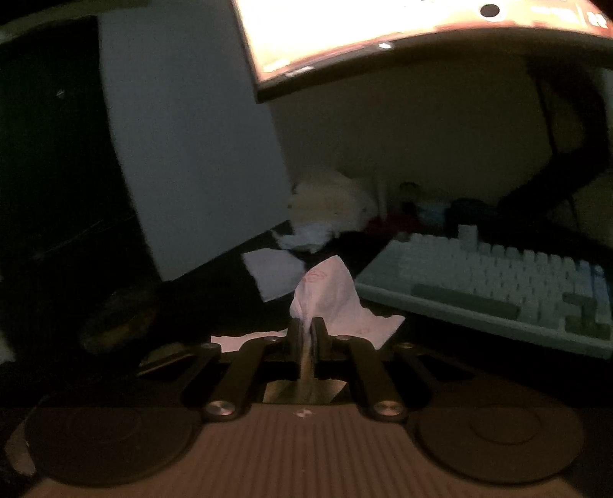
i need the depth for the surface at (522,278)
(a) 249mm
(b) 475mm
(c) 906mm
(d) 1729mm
(a)
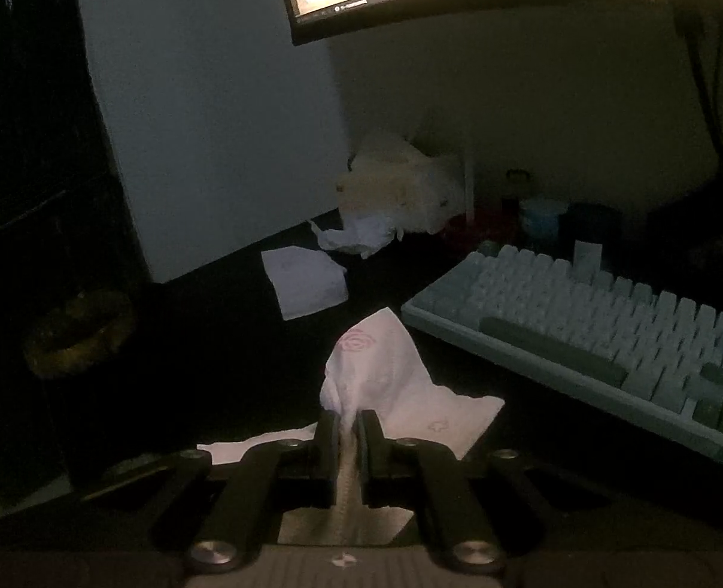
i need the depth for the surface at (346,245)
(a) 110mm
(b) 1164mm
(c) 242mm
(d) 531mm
(d)
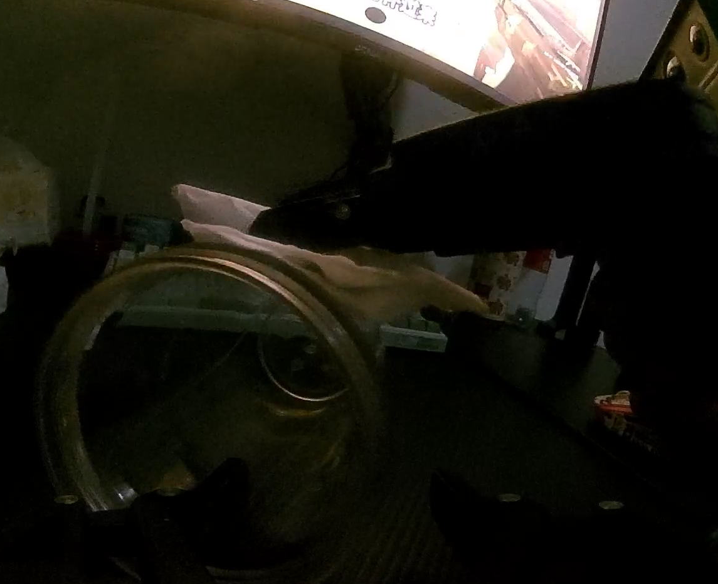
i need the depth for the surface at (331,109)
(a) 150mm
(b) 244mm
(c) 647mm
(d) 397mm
(c)
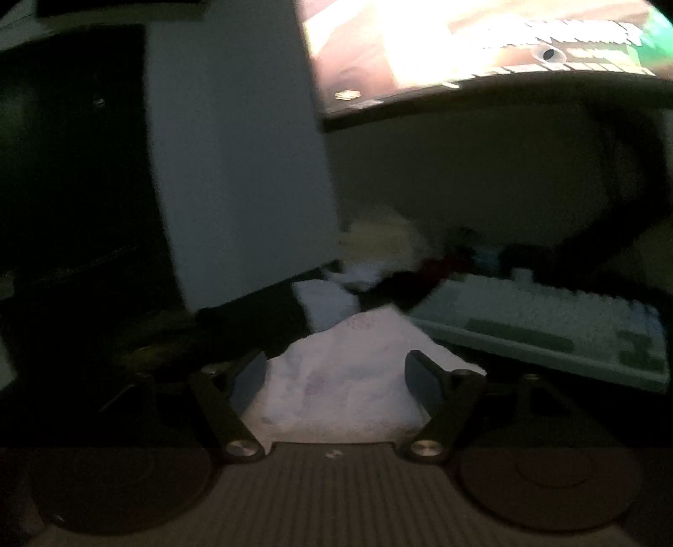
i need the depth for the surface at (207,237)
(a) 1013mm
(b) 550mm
(a)
